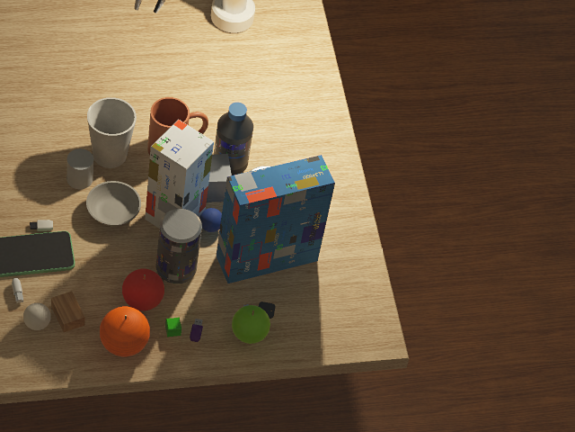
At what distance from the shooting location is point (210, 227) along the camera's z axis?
2816 mm

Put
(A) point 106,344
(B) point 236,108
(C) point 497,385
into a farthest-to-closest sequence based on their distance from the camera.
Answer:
1. (C) point 497,385
2. (B) point 236,108
3. (A) point 106,344

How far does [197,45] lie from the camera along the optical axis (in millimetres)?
3081

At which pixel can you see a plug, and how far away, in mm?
[196,330], 2717 mm

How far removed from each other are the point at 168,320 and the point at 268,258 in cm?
19.3

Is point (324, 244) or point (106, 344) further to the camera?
point (324, 244)

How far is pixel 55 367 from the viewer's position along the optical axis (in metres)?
2.657

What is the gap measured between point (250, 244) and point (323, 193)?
0.479 ft

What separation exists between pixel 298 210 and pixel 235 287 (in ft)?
0.615

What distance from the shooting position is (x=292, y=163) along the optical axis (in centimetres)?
267.5

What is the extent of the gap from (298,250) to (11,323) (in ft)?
1.548

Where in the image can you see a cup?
[110,130]

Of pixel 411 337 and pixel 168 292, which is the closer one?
pixel 168 292

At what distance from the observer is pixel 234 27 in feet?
10.146

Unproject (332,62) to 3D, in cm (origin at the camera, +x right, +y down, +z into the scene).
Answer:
(8.1, -27.5, 309.4)

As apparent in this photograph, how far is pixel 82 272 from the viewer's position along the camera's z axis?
2767 millimetres

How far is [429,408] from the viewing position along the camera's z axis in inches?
145.91

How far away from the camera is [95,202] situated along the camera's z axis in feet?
9.318

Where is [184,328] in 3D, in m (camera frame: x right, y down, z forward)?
(-0.163, 0.177, 2.726)
